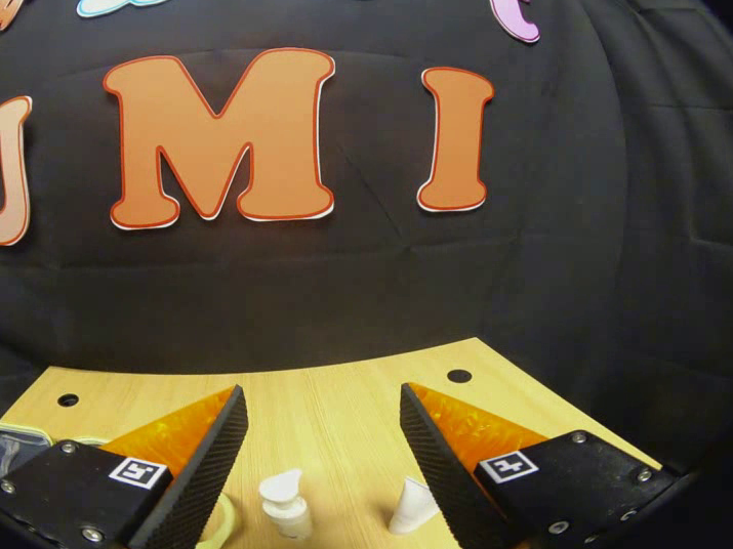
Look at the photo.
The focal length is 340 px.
Q: Which is farther from the spot the photo was taken from, the point at [384, 260] or the point at [249, 157]?
A: point at [384, 260]
Q: Which is farther from the spot the photo was taken from, the point at [498, 281] or the point at [249, 241]?
A: point at [498, 281]
Q: Which is farther from the spot the photo was taken from, the point at [46, 270] or the point at [479, 17]?
A: point at [479, 17]
Q: Please compute the straight-line distance between the point at [249, 157] and the point at [479, 17]. (Unit: cm) Digits only.
A: 59.0
Q: How far does the point at [344, 109] lie from the point of view of this shot (cm)? Digits only.
A: 45.5
